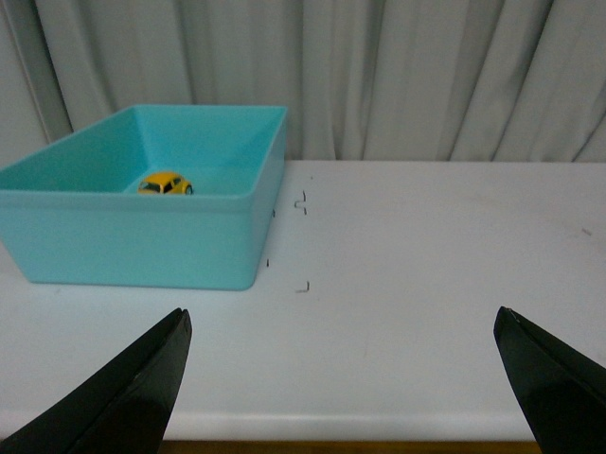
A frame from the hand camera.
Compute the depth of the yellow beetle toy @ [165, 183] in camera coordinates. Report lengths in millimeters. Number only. 520
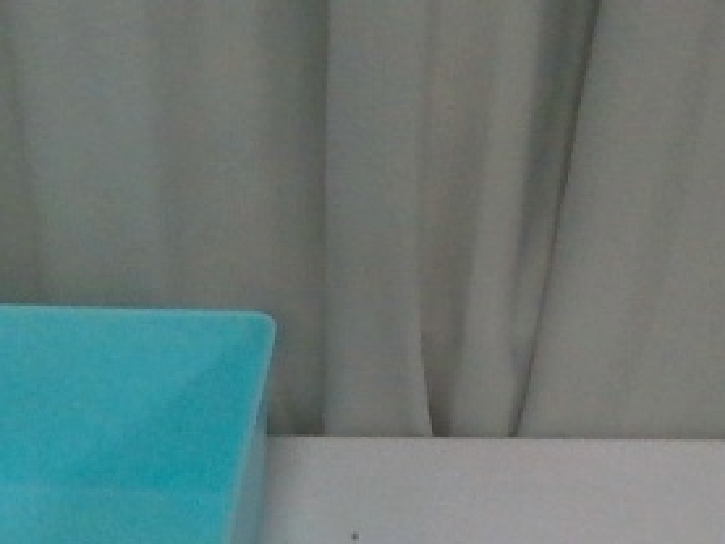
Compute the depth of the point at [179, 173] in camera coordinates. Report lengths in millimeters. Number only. 488
